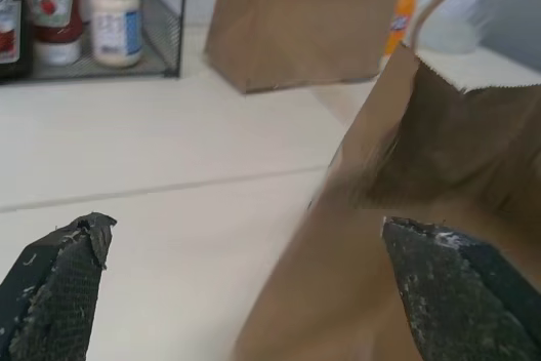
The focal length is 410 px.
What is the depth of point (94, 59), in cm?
49.5
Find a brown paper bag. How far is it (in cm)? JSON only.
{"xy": [280, 33], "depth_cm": 45.4}
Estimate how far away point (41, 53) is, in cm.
47.6
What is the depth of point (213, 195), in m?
0.328
